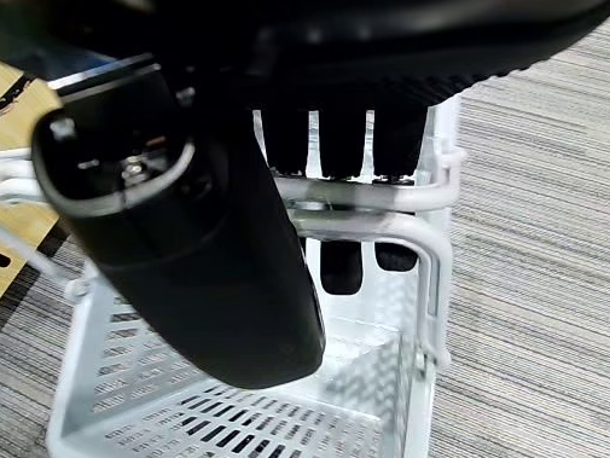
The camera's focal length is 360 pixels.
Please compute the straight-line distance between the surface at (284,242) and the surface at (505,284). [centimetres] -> My estimate is 64.9 centimetres.
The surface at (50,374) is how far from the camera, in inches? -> Around 23.9 inches.
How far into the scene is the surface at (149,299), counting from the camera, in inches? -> About 2.7 inches from the camera.
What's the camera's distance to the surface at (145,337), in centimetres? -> About 32.4 centimetres from the camera.
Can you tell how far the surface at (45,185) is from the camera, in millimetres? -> About 59 millimetres from the camera.
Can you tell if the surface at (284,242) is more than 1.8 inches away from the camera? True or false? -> True.
